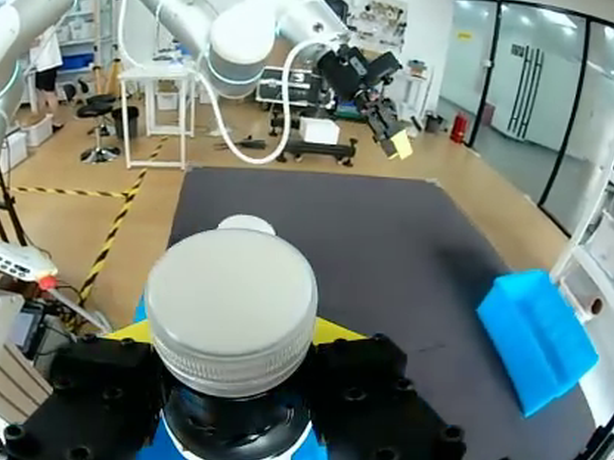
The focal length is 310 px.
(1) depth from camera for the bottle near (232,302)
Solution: The camera is 71 mm from the bottle near (232,302).
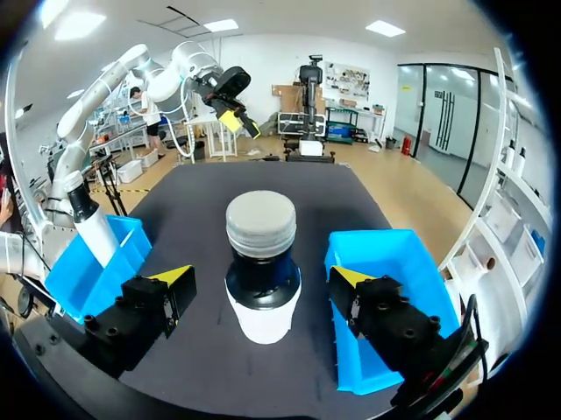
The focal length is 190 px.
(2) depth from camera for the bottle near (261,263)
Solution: The camera is 101 mm from the bottle near (261,263).
